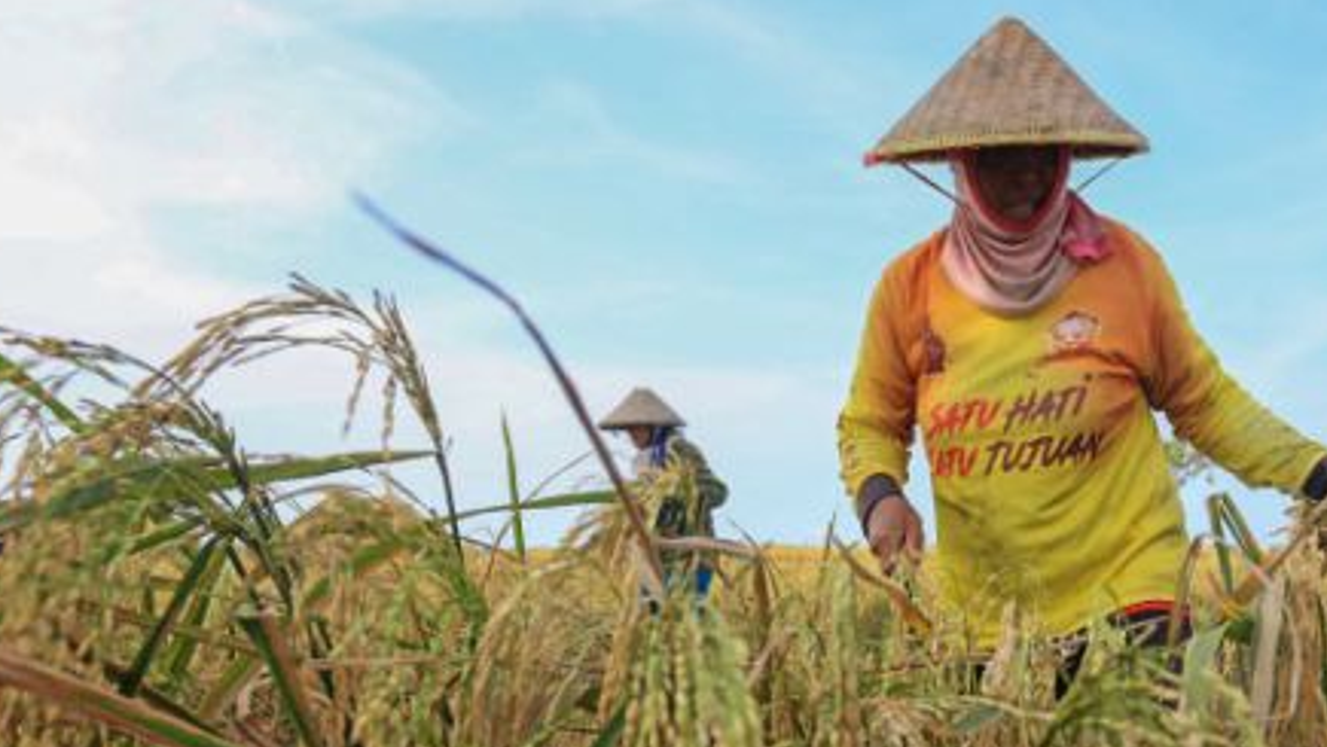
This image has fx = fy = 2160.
i need the depth for the woman farmer seen at (x=1041, y=367)
Roughly is fine.
About 322 centimeters
What's the distance from my viewpoint to the spot at (x=1008, y=144)? Roughly is fine.
About 317 centimeters
What is the distance between the camera and the pink headscarf? Roughly is fine.
About 324 centimeters
Distance of the conical straw hat seen at (x=1008, y=105) from camera < 260 centimeters? (yes/no)
No
Give the depth of the spot at (x=1124, y=583) relative to the camera. Roughly is fine.
About 319 centimeters
